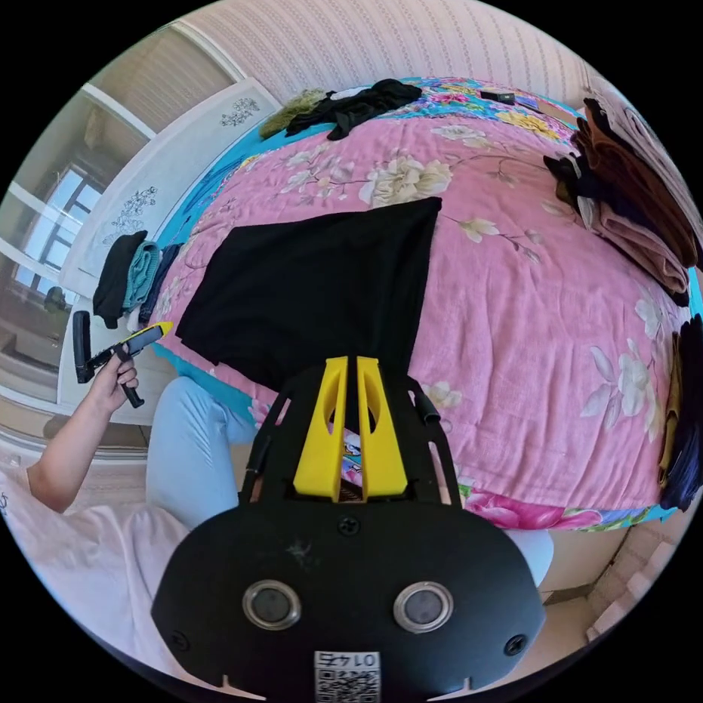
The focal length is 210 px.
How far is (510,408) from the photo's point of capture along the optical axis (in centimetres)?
16.1

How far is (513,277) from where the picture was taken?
0.188m

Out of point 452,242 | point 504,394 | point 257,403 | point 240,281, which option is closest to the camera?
point 504,394

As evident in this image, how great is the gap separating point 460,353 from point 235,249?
43.2 cm

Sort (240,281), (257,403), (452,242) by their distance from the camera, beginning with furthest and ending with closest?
(240,281)
(257,403)
(452,242)

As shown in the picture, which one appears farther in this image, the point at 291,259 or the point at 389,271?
the point at 291,259

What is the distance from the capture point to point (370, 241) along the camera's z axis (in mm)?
262

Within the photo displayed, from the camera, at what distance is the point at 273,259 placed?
1.044ft

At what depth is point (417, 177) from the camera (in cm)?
28.1

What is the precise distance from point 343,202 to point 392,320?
26.4 cm

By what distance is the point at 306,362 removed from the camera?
249 mm

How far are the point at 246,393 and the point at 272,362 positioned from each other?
68mm

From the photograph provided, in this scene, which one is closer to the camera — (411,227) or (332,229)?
(411,227)

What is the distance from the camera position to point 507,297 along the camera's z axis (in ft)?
0.610

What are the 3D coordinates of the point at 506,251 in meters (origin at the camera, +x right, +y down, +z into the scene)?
(0.185, -0.122, 0.197)

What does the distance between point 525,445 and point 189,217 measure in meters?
1.251

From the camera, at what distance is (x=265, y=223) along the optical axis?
37.8 centimetres

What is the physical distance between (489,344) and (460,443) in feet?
0.330

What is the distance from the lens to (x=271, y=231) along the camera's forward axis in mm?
340

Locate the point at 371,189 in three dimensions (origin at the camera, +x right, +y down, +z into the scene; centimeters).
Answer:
(3.7, -29.0, 31.6)

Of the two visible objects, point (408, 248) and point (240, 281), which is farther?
point (240, 281)

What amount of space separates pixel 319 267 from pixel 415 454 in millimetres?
272

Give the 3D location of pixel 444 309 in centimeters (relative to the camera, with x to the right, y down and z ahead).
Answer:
(9.8, -4.5, 20.8)
